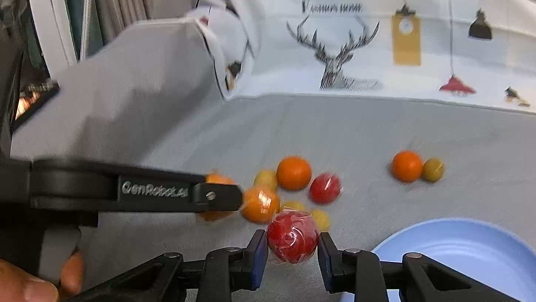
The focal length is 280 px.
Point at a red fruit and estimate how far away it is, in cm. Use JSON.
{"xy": [292, 236], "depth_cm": 13.6}
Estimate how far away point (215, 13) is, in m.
0.497
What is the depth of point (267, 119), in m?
0.437
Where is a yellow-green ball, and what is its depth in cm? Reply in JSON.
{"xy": [434, 167], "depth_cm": 28.8}
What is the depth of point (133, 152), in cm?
31.9
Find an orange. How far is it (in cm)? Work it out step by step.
Position in the image: (295, 172)
Edges: (276, 173), (311, 173)
Size in pixels = 311 - 276 = 35 px
True size ≈ 3.8 cm
Distance = focal length · true size / size in pixels = 280 · 3.8 / 35 = 30.4 cm
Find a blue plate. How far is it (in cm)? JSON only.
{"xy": [479, 249], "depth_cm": 20.2}
